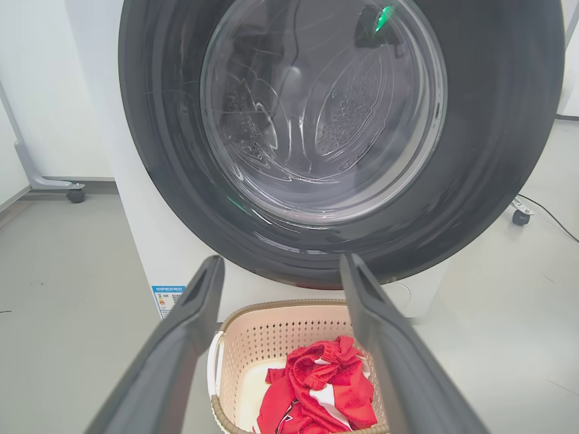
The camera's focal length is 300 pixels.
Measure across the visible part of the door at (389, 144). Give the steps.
Physical span ≈ 46.0 cm
Endpoints: (135, 144), (544, 144)
Span in pixels = 544 - 135 = 409 px
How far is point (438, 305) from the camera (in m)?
0.685
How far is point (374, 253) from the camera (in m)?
0.415
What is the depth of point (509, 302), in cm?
70.2
